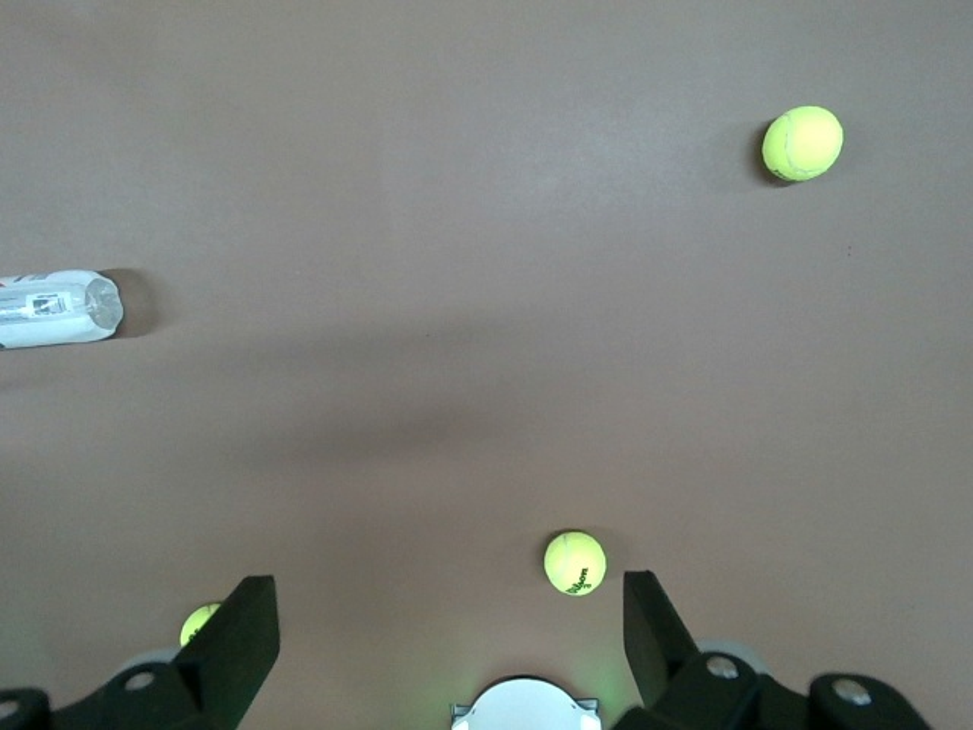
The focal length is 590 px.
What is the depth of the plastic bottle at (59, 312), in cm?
60.7
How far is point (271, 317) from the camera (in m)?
0.65
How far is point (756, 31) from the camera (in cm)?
55.7
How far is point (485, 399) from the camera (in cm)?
65.8
